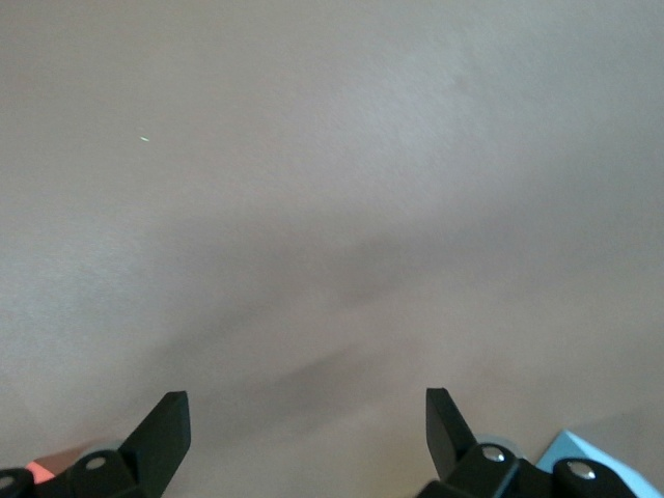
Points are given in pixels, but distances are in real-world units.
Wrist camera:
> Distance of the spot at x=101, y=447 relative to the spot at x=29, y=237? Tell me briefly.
~13.7 centimetres
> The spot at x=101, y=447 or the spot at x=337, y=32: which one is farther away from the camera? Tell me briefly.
Farther: the spot at x=101, y=447
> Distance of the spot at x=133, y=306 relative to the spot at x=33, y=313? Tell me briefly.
Looks like 6.1 centimetres.
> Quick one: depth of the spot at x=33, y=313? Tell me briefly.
Somewhere near 23.9 centimetres.
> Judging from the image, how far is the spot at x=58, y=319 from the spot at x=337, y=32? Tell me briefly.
About 23.3 centimetres, straight-line.
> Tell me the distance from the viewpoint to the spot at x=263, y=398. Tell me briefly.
Estimated at 24.9 centimetres.
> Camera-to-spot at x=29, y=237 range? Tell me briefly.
Close to 23.2 centimetres.
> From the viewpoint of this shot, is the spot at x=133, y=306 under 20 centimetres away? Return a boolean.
False
